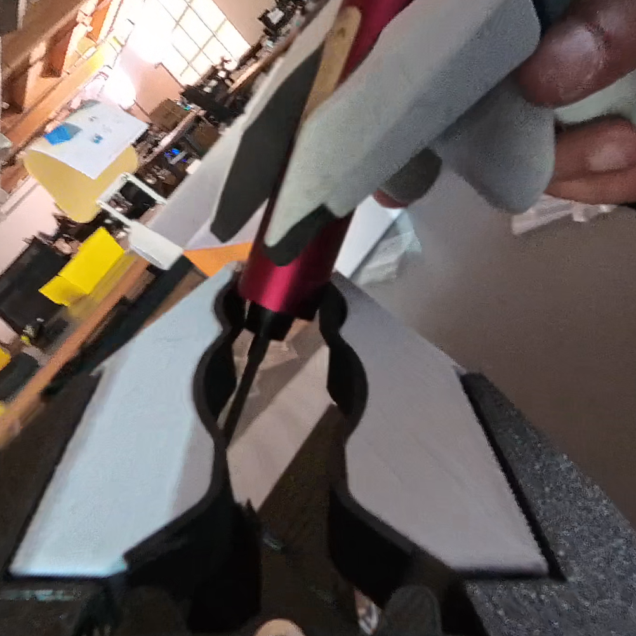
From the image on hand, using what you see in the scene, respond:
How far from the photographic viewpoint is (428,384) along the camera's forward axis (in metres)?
0.094

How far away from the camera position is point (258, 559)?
29.3 cm

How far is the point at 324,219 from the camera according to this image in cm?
10.2

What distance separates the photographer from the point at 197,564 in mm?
71

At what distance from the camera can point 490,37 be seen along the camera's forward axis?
93 mm

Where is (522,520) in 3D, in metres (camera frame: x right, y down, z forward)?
(0.027, 0.027, 0.070)

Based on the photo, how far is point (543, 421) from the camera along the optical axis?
0.251 metres

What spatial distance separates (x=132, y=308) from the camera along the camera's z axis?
138.9 centimetres

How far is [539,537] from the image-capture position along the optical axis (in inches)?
2.70

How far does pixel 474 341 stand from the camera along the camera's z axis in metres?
0.320

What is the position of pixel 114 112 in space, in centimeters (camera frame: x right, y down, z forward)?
(-59.0, -59.1, 143.6)
